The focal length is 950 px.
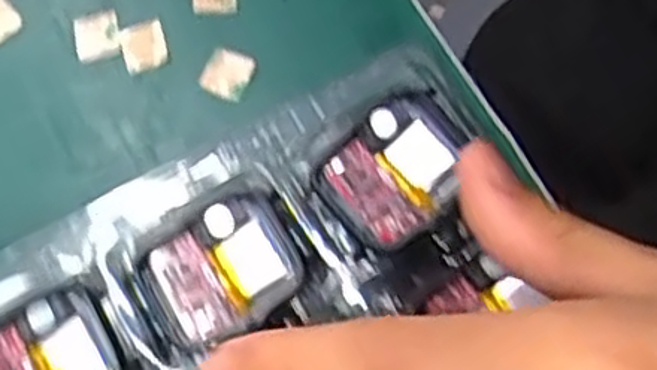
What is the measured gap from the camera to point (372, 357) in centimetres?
19.6

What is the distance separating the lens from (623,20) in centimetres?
47.7

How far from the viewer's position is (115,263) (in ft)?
0.909

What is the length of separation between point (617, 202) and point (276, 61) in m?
0.206

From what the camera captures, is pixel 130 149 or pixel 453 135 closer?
pixel 453 135

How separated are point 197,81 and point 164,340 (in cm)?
10.2

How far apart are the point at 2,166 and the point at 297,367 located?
173 millimetres

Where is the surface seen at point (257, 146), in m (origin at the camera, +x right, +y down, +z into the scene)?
(-0.022, -0.012, 0.298)

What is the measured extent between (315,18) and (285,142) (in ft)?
0.186

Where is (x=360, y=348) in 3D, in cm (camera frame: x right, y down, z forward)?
(0.7, 3.4, 19.7)

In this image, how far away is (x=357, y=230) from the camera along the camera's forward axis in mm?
275

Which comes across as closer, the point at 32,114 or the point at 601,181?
the point at 32,114

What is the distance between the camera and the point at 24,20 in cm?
34.1

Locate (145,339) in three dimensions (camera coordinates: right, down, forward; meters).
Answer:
(-0.051, 0.043, 0.268)

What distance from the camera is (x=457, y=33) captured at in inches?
44.21

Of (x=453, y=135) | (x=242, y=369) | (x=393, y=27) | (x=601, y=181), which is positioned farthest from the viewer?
(x=601, y=181)

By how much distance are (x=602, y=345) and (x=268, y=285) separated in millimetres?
111

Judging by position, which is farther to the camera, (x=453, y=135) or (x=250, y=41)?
(x=250, y=41)

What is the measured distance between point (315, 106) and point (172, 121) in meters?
0.057

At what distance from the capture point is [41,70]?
1.097 feet

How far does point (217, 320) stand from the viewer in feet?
0.869

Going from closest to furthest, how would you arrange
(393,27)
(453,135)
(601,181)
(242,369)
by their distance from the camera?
1. (242,369)
2. (453,135)
3. (393,27)
4. (601,181)

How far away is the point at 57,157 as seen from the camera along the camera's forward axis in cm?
32.9
